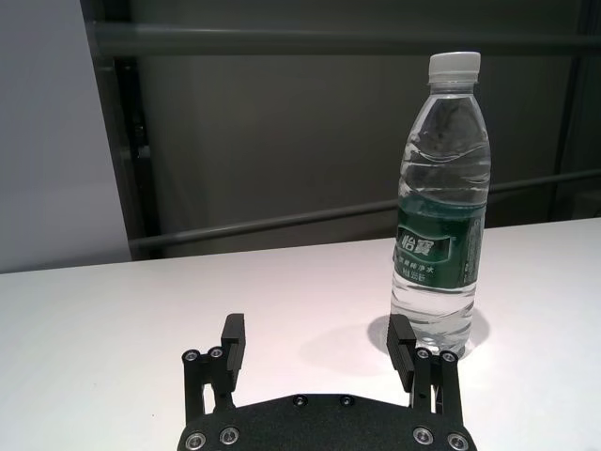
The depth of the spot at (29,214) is 43.9 centimetres.
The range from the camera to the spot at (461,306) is 25.6 centimetres.
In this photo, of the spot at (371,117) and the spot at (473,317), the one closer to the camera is the spot at (473,317).
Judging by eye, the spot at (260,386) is 26.3 centimetres from the camera.
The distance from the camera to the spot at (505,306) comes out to 35.4 centimetres.
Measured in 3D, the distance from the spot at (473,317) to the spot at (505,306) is 4.1 centimetres.
